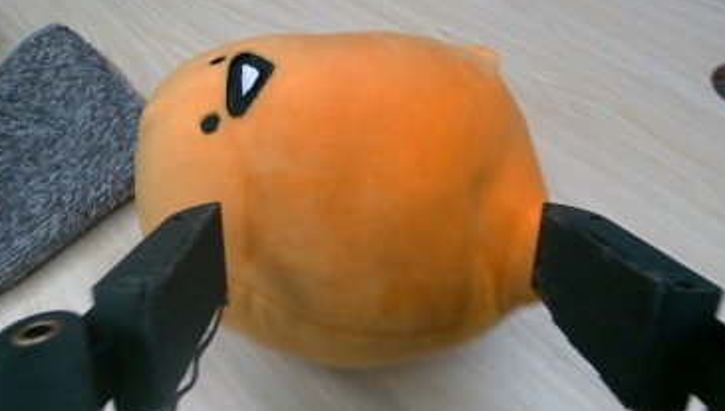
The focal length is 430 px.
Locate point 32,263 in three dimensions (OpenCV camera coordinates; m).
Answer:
(-0.150, 0.026, 0.189)

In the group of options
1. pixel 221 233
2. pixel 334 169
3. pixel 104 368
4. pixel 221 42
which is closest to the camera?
pixel 104 368

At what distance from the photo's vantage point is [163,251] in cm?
7.2

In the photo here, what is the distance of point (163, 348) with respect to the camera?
0.066 m

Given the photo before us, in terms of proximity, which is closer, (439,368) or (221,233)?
(221,233)

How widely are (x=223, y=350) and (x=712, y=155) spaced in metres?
0.268

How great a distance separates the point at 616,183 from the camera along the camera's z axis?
227 millimetres

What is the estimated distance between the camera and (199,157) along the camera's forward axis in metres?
0.121

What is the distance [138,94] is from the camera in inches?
9.31

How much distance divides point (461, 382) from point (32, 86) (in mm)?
268

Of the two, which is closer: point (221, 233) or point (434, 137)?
point (221, 233)

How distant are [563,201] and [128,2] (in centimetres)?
32.8

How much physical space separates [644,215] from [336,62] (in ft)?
0.594

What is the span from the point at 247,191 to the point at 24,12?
12.76 inches

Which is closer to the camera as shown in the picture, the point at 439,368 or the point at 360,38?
the point at 360,38

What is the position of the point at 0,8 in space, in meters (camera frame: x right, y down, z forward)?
(-0.274, -0.149, 0.310)

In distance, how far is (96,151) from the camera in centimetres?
21.0

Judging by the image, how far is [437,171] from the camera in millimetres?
114

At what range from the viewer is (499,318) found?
0.130 m

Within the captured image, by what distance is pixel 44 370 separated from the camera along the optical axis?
0.051 m

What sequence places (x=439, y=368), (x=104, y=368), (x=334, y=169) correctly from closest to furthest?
(x=104, y=368), (x=334, y=169), (x=439, y=368)

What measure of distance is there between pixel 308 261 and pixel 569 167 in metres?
0.176

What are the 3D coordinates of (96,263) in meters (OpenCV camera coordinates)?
(-0.128, 0.028, 0.201)
